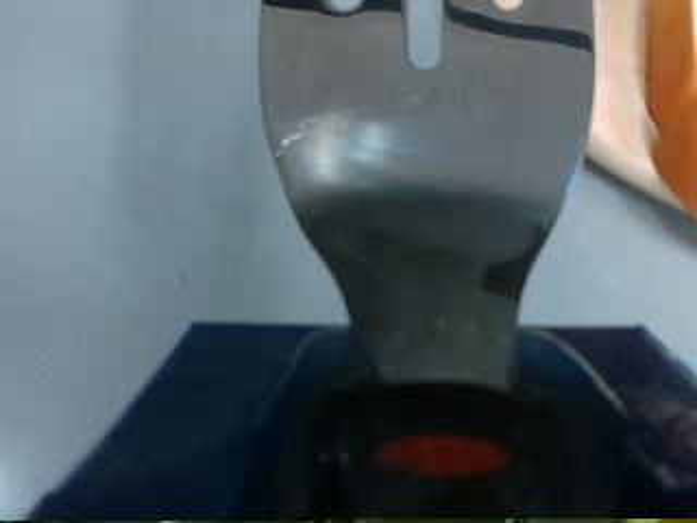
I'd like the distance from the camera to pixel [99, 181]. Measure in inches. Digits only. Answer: 6.6
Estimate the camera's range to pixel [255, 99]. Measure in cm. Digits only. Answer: 18.9
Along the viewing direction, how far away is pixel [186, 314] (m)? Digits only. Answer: 0.165
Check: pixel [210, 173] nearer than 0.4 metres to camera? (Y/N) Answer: Y
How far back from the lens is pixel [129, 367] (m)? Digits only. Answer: 0.158
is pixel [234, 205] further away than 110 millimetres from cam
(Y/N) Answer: Y
